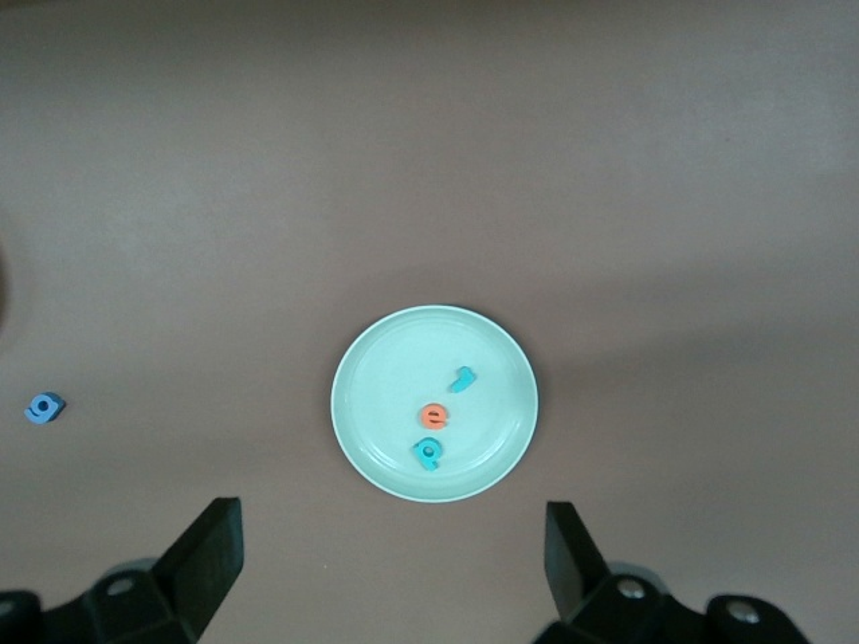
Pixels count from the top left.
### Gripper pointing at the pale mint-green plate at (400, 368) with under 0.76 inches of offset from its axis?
No.

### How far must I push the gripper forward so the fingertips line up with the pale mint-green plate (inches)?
Around 13.6 inches.

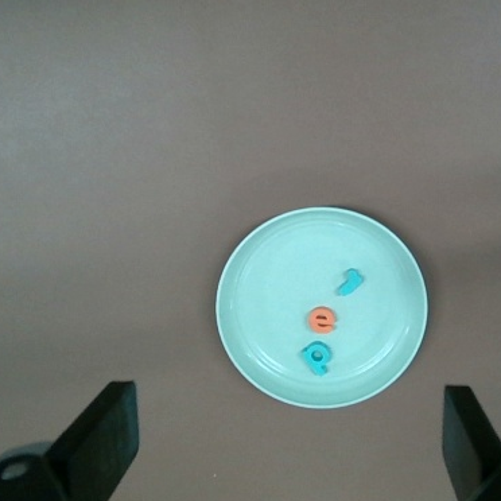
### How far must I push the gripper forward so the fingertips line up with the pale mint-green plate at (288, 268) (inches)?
Around 13.2 inches.

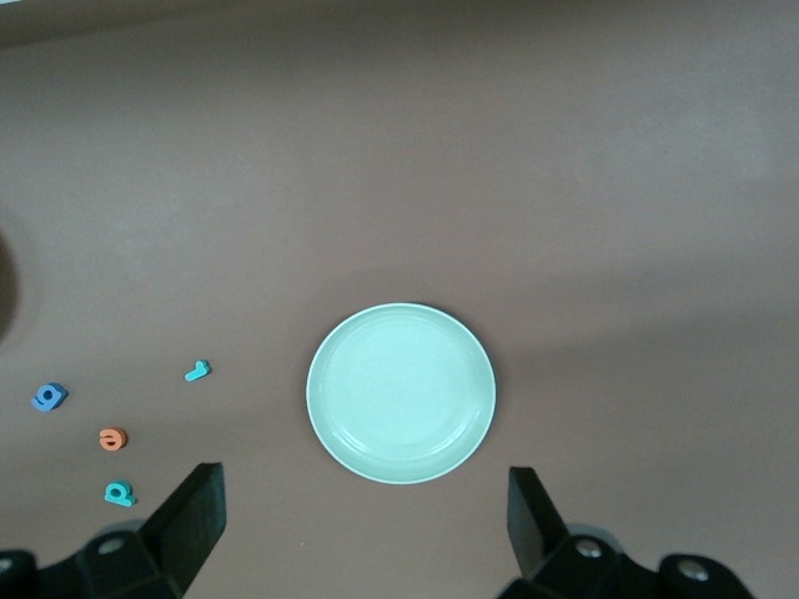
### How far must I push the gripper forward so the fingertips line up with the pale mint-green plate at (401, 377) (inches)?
Around 14.0 inches.

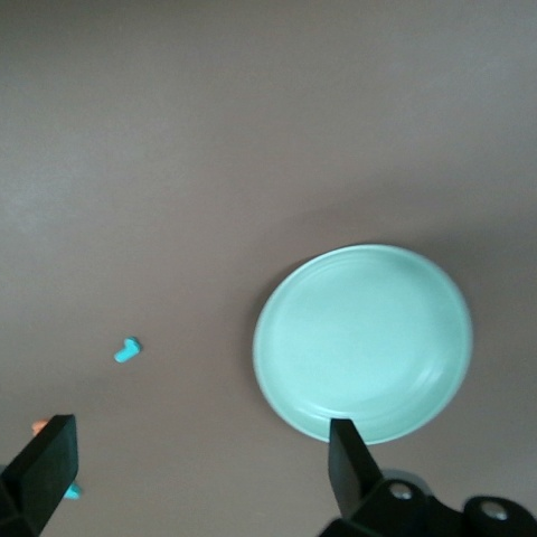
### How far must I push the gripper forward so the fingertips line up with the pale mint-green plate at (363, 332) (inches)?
Around 9.9 inches.

